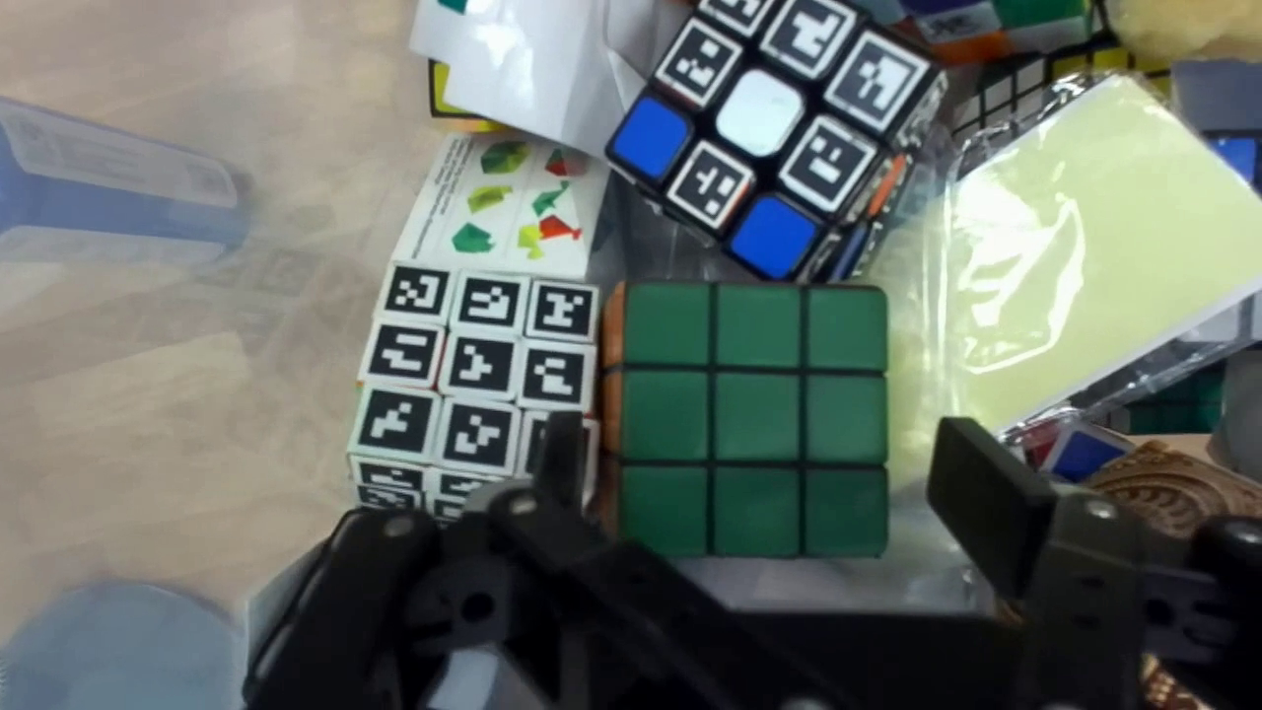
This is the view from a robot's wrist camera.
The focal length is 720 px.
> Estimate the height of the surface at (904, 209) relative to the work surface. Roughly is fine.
14 cm
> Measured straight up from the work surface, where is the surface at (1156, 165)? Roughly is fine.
15 cm
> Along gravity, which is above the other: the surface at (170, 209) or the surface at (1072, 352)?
The surface at (1072, 352)
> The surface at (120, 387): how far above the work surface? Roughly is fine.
0 cm
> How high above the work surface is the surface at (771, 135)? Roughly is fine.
18 cm
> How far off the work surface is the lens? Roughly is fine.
33 cm
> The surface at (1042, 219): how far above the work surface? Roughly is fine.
15 cm
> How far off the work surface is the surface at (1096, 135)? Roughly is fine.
15 cm
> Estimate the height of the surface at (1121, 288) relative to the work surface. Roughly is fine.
16 cm
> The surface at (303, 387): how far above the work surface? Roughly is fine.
0 cm
